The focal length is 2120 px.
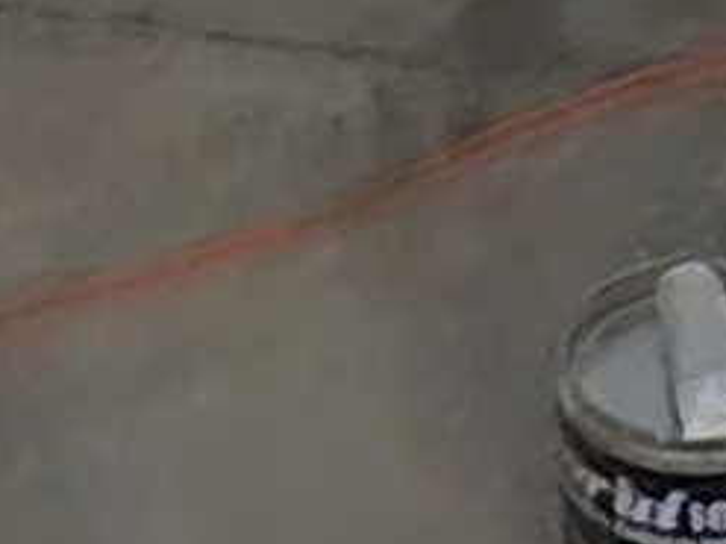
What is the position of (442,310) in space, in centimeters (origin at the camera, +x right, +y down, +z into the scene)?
(5.1, 2.5, 136.4)

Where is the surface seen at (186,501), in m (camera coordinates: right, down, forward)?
(-0.102, 0.133, 1.256)

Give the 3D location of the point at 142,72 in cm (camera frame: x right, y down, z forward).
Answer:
(-16.2, -14.8, 158.2)

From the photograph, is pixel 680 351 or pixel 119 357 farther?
pixel 119 357

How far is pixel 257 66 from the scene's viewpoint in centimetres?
156.2

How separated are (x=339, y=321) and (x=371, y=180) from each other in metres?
0.188

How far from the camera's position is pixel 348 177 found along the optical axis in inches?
61.38

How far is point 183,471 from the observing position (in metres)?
1.267

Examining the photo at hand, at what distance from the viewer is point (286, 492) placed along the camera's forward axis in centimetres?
125.0

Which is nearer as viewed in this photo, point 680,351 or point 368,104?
point 680,351

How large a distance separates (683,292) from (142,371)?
41.1cm

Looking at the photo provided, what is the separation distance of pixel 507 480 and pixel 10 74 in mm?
544

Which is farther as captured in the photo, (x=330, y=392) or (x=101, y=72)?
(x=101, y=72)

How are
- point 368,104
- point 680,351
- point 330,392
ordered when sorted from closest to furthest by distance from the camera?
point 680,351, point 330,392, point 368,104

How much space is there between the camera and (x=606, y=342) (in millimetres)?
1145

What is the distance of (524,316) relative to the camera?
1.334 metres

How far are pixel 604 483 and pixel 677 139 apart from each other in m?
0.372

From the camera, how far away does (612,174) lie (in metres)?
1.456

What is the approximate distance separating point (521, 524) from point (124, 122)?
50.3cm

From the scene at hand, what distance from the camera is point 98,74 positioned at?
1.584m

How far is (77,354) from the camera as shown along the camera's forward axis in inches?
55.30

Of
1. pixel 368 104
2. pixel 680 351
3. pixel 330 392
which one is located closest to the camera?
pixel 680 351

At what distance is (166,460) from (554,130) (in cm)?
37.6
